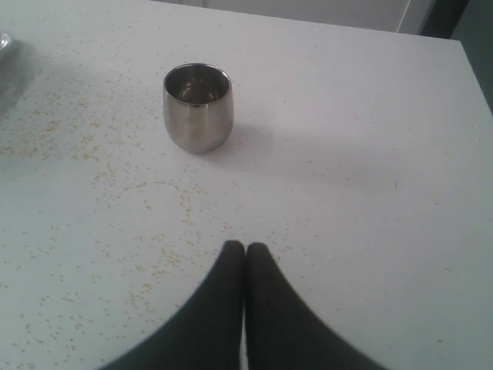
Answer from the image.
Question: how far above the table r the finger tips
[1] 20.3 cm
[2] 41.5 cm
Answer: 1

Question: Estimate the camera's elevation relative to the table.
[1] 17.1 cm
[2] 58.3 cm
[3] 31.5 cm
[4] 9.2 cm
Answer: 3

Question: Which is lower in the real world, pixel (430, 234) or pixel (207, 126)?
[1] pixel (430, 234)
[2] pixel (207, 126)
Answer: 1

